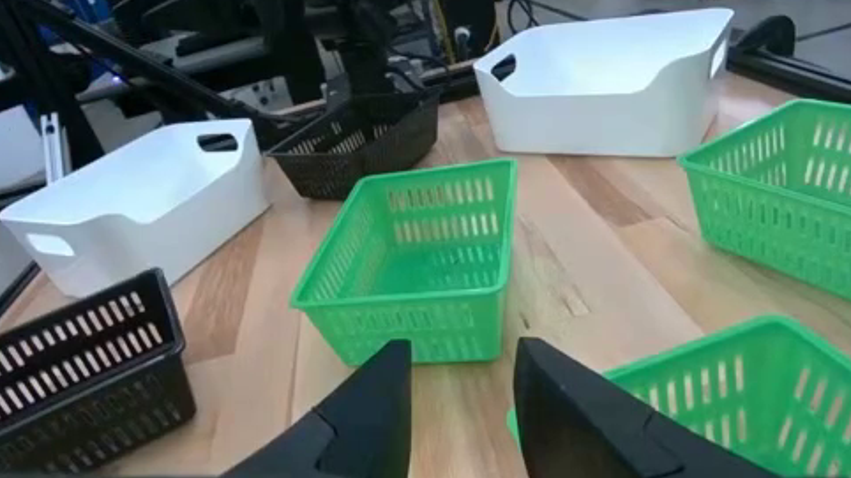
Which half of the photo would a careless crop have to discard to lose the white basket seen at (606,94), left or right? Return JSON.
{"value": "right"}
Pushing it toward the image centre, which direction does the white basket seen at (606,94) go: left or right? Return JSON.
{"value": "left"}
